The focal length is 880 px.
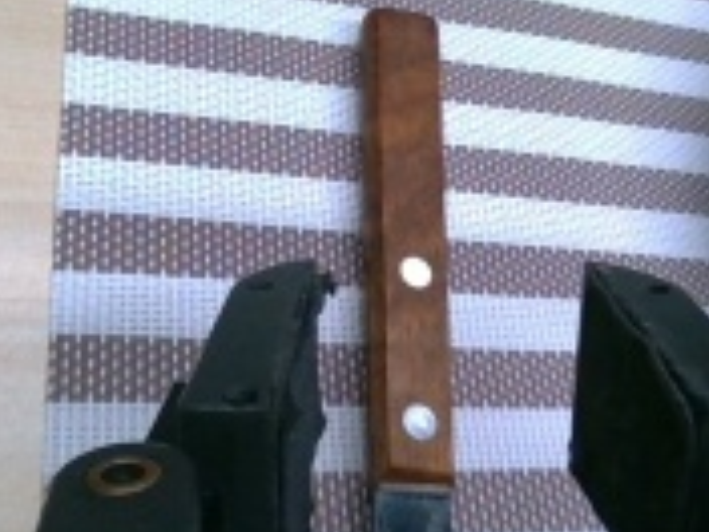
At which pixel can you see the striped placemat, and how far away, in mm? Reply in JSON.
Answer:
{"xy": [215, 114], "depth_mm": 168}

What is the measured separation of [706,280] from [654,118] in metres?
0.042

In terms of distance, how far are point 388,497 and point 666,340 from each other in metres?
0.066

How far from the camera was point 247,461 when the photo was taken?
0.252 feet

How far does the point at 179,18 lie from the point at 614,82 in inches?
3.92

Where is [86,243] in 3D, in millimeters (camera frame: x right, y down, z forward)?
(-45, -4, 148)

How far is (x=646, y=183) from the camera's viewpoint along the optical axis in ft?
0.630

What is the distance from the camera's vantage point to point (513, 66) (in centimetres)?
19.7

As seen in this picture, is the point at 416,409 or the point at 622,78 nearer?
the point at 416,409

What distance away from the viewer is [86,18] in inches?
6.68

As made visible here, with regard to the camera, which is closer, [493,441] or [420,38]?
[493,441]

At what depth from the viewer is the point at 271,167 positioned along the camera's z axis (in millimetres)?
166

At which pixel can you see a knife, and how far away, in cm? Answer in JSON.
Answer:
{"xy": [404, 263], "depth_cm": 15.5}

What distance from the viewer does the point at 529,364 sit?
0.532ft

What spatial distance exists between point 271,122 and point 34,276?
0.177ft

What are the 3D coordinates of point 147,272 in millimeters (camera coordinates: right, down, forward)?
(-35, 1, 149)

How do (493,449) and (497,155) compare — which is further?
(497,155)

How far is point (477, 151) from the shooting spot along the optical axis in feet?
0.597

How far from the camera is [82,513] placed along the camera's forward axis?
2.63 inches
